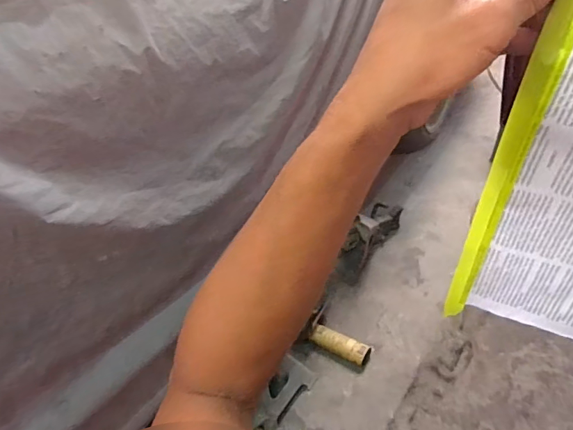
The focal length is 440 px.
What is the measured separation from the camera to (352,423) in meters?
0.948

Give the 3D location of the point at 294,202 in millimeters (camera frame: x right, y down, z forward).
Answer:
(4, -7, 243)

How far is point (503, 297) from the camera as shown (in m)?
0.374

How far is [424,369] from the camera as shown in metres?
1.058

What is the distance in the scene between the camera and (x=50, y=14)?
20.77 inches

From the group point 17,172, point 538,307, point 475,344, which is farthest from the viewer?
point 475,344

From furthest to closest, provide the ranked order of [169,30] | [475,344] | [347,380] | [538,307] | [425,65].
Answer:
1. [475,344]
2. [347,380]
3. [169,30]
4. [538,307]
5. [425,65]

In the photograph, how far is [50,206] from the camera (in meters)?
0.515

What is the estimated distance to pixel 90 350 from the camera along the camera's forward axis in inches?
25.29

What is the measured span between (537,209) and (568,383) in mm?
986

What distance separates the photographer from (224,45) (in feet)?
2.336

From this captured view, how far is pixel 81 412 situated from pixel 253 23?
0.680 metres

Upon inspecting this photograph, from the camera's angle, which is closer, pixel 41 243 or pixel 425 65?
pixel 425 65

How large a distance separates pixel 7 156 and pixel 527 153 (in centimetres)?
50.6

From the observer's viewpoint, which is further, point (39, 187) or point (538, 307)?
point (39, 187)

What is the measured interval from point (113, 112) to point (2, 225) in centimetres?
19.6

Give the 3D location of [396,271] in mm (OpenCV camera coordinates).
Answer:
(327, 167, 1303)

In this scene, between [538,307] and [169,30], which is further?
[169,30]

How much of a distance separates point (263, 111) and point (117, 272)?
381 mm

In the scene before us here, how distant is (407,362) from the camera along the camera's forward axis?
1.062 metres

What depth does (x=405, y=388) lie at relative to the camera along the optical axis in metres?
1.012

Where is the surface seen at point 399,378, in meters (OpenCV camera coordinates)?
(0.267, 0.386, 1.031)

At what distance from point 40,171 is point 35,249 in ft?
0.304
